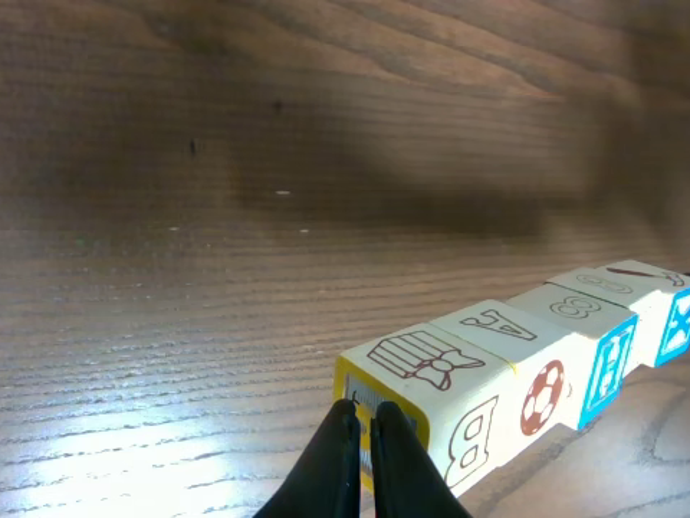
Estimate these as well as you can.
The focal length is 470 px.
From where this photo was taken, how far away is the surface at [33, 468] (mm)? Number only. Answer: 163
Between the surface at [168, 253] and the surface at [278, 61], what's the distance (mm)? Number only. Answer: 89
how far is the surface at [263, 445] from the surface at [33, 468] in real life
Measure in mm. Number only. Answer: 79
Tell me the distance from the viewpoint to the surface at [78, 81]. Measure in mm. Number only. Answer: 166
